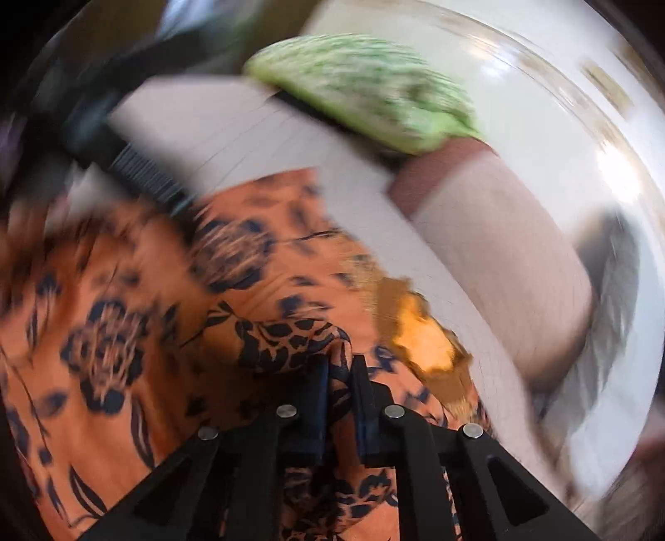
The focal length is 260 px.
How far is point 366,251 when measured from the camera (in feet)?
0.873

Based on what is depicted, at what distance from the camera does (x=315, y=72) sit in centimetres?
34.1

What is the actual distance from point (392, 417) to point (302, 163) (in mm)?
367

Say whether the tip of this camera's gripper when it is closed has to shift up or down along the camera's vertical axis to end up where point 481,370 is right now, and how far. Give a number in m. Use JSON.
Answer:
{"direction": "down", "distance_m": 0.069}

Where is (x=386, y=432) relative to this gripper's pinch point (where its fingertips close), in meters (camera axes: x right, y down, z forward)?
(0.014, 0.007, -0.060)

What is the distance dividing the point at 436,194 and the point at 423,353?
0.298 meters

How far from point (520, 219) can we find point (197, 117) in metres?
0.572

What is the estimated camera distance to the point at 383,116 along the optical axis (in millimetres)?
320

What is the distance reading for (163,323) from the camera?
13.1 cm

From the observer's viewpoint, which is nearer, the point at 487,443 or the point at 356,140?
the point at 487,443

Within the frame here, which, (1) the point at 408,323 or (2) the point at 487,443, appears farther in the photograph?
(1) the point at 408,323

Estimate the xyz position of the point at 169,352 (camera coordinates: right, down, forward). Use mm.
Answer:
(-99, 36, 124)

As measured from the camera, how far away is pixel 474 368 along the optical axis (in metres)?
0.286

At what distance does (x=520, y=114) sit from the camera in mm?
433

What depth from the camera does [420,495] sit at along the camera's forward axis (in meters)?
0.042

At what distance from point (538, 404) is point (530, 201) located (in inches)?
14.96

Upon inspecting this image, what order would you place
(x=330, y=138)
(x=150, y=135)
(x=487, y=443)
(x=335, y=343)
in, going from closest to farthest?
(x=487, y=443) < (x=335, y=343) < (x=150, y=135) < (x=330, y=138)

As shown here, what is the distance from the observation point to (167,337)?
12.8 cm

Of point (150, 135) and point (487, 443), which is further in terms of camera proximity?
point (150, 135)

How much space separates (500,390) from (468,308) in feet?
0.469

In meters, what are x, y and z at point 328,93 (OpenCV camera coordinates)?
(-0.015, -0.352, 0.354)

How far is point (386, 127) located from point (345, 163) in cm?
11.1

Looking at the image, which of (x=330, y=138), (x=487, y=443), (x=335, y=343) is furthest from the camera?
(x=330, y=138)

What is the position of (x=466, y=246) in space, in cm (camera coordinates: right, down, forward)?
(21.9, -7.7, 39.0)

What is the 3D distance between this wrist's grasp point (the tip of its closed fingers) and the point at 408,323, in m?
0.134

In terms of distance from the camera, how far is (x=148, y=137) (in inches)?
8.71

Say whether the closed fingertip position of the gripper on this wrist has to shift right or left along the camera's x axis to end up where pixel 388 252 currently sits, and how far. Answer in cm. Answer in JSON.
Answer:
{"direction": "right", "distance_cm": 6.7}
